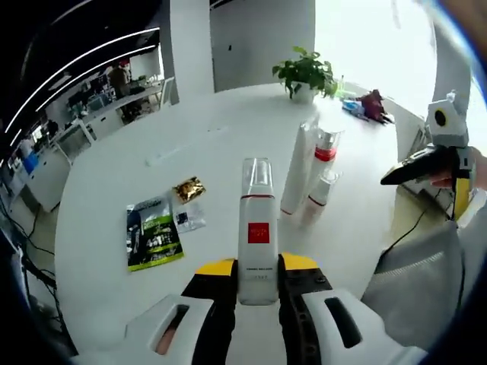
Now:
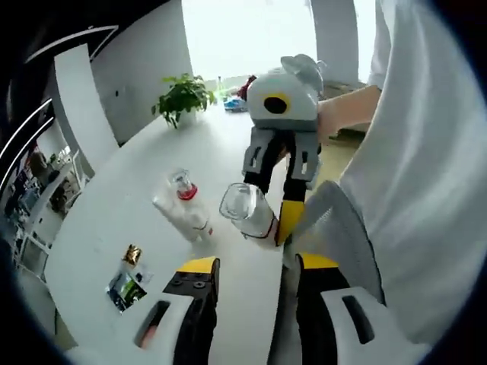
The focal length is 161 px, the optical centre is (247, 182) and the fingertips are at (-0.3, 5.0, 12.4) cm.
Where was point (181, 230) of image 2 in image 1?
[289, 190]
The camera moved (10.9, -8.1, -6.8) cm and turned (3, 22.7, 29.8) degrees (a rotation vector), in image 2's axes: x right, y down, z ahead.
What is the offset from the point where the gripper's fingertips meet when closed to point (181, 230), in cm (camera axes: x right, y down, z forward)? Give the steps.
Match in image 1: (289, 190)
Lens distortion: too large to triangulate
Depth ≈ 29.4 cm
Right of the camera ≈ -13.1 cm
Down from the camera ≈ 9.6 cm
Offset = (right, down, depth) - fingertips = (-13.1, 9.6, 29.4) - (-0.3, 5.0, 12.4) = (-12.8, 4.6, 17.0) cm
Between the fingers? no
